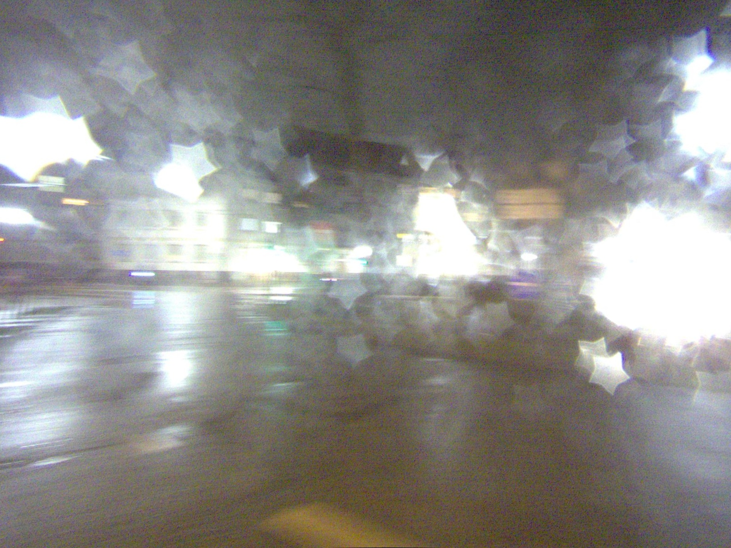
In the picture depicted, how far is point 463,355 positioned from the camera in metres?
8.44

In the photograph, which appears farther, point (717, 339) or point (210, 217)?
point (210, 217)

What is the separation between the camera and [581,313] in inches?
379

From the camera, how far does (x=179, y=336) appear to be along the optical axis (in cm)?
975

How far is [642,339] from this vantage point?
764cm

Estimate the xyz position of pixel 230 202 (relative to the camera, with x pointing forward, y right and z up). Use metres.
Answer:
(44.59, -13.07, 6.69)

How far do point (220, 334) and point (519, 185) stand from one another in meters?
6.95

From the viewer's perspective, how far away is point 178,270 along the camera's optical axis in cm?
4433

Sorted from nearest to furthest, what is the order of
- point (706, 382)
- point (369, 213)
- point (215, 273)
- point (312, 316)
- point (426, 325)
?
point (706, 382) < point (426, 325) < point (312, 316) < point (369, 213) < point (215, 273)

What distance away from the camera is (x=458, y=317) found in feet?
31.3

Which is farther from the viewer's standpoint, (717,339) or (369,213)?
(369,213)

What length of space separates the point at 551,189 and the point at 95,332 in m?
10.1

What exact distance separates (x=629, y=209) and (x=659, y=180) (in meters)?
1.69

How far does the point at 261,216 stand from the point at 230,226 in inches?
164

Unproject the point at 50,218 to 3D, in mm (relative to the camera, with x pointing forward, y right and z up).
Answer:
(54795, -36846, 6182)

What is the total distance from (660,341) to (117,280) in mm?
44340

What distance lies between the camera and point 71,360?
735 centimetres

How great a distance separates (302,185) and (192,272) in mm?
15413

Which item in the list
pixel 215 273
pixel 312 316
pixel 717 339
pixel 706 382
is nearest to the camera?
pixel 706 382

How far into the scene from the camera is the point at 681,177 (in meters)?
10.7

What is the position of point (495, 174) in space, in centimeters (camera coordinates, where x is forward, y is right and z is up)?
(863, 253, 185)

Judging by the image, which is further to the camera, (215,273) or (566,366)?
(215,273)

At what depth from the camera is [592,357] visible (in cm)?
719
